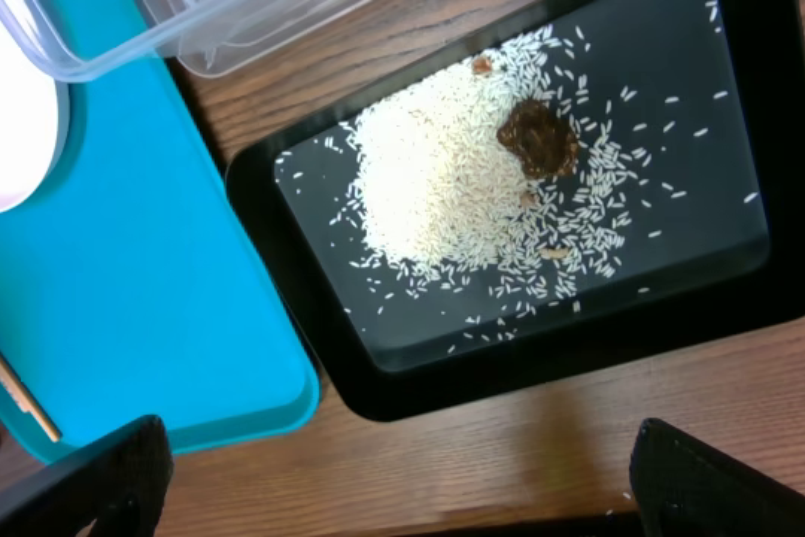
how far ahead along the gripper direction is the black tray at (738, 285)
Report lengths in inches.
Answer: 6.7 inches
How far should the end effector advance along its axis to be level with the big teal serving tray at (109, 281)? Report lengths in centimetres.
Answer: 24.2 centimetres
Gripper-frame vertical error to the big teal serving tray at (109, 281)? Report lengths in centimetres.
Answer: down by 8.5 centimetres
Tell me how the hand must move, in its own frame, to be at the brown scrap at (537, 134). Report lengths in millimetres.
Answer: right by 68 millimetres, up by 31 millimetres and forward by 174 millimetres
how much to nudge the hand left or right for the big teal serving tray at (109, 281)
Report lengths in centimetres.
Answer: left by 21.3 centimetres
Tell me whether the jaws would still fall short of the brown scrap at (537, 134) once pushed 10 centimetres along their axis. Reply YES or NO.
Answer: YES
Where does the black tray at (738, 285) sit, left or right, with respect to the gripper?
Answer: right
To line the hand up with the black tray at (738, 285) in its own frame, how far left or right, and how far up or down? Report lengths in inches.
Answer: right by 7.5 inches and down by 2.0 inches
